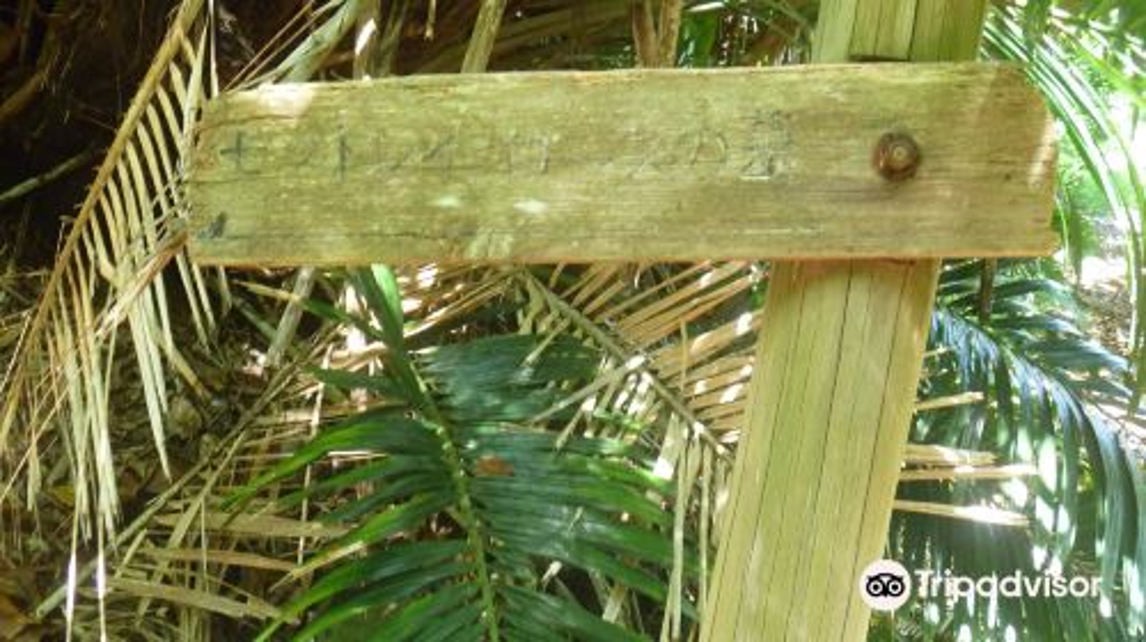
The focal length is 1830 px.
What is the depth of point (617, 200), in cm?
99.8
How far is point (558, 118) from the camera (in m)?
1.01
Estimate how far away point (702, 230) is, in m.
0.99
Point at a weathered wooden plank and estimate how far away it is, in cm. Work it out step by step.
Pixel: (622, 168)
Opposite edges: (189, 182), (1048, 161)
Apparent span = sqrt((1048 - 189)^2 + (182 - 161)^2) = 859 px
Real span: about 47.0 cm
Distance from the camera = focal length * real span / apparent span = 1830 * 47.0 / 859 = 100.1 cm
